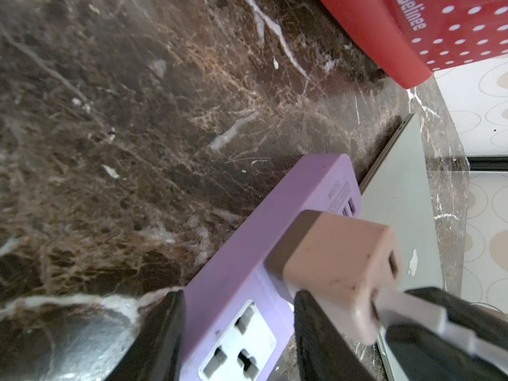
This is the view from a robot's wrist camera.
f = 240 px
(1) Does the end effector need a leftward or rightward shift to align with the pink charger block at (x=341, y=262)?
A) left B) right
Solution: B
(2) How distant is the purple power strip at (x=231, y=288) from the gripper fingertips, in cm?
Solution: 1.3 cm
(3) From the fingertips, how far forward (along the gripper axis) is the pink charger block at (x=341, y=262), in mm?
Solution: 6 mm
